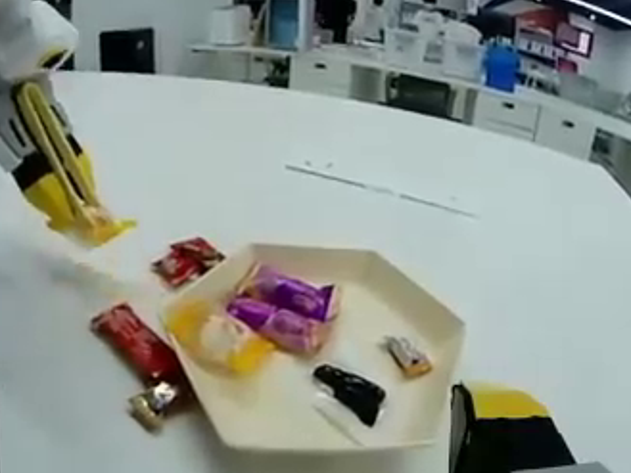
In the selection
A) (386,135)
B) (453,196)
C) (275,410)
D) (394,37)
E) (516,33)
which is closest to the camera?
(275,410)

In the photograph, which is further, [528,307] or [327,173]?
[327,173]

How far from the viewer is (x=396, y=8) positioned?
520.0 centimetres

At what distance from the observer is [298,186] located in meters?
0.555

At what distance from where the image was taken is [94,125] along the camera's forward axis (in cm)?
72.5

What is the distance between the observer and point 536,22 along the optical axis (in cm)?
509.3

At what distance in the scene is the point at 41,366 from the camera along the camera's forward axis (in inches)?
8.88

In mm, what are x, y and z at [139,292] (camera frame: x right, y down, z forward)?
(-148, 50, 319)

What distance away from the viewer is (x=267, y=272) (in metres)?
0.333

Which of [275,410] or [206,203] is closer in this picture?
[275,410]

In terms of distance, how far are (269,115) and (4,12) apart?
71.3cm

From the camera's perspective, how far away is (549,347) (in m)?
0.321

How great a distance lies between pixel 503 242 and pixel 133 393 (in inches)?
17.75

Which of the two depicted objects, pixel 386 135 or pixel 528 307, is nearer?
pixel 528 307

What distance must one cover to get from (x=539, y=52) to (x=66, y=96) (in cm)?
539.1

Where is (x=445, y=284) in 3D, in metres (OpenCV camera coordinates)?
(0.133, 0.049, 0.393)

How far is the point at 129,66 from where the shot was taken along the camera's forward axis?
7.987 ft

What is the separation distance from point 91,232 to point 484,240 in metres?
0.441

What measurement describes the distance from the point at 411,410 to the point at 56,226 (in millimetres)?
304

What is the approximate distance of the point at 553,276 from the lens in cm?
42.7

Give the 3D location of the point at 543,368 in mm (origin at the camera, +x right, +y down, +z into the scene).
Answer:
(203, 114, 297)

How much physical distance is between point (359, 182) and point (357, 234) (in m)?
0.149

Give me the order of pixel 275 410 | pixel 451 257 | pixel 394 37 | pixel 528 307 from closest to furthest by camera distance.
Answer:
pixel 275 410
pixel 528 307
pixel 451 257
pixel 394 37
